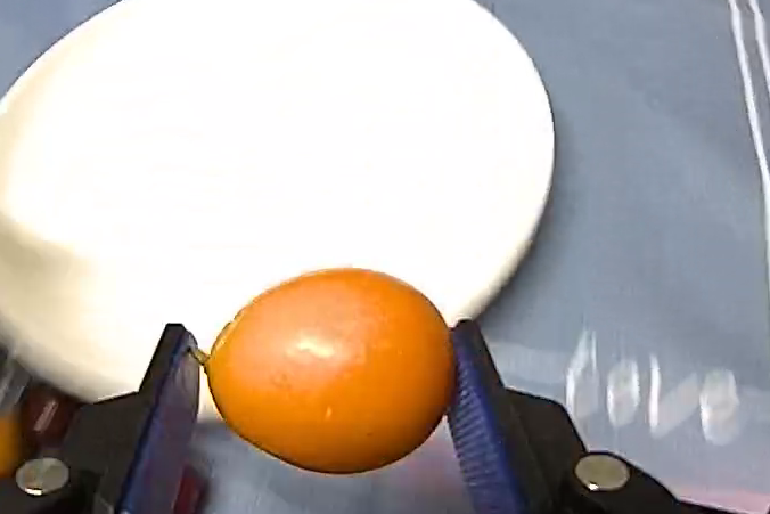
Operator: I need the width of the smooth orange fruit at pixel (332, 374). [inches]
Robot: 1.5
